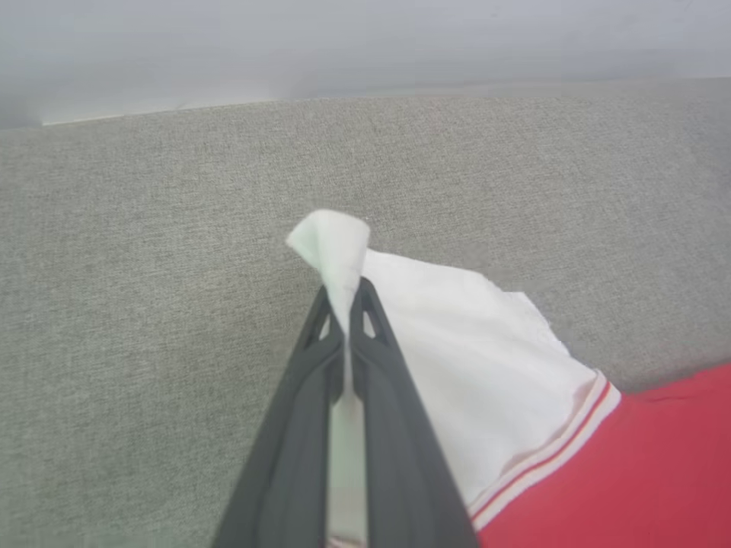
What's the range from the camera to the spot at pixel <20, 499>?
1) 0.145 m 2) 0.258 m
1
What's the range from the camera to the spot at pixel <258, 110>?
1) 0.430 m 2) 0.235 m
2
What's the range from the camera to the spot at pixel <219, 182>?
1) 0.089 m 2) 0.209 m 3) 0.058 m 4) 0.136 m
2
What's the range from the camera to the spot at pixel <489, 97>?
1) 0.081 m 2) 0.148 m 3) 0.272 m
3
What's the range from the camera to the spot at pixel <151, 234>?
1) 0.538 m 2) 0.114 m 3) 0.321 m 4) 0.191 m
4
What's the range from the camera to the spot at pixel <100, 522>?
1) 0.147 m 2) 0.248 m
1
